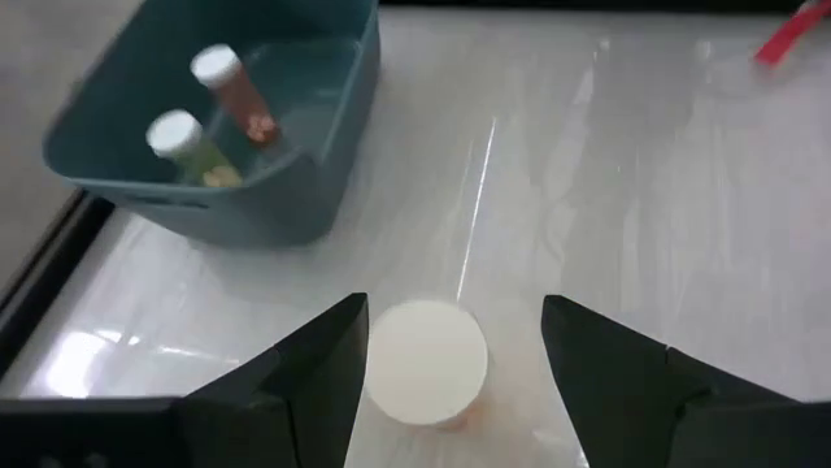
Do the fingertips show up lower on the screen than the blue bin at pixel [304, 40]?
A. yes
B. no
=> A. yes
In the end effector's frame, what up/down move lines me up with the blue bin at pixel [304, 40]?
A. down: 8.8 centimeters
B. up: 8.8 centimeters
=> B. up: 8.8 centimeters
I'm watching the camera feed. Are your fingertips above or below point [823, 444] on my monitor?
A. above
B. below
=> A. above
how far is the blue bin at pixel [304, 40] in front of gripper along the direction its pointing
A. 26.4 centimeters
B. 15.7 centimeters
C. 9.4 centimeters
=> A. 26.4 centimeters
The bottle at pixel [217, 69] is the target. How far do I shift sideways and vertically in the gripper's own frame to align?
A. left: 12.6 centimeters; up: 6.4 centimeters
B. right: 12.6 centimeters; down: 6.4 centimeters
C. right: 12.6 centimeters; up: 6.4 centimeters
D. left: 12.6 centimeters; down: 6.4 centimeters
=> A. left: 12.6 centimeters; up: 6.4 centimeters
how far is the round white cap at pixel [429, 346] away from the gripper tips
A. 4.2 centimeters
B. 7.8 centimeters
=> A. 4.2 centimeters
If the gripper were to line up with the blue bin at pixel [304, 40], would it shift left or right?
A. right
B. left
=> B. left
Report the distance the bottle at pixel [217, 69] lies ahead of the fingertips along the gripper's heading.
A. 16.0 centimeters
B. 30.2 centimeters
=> A. 16.0 centimeters
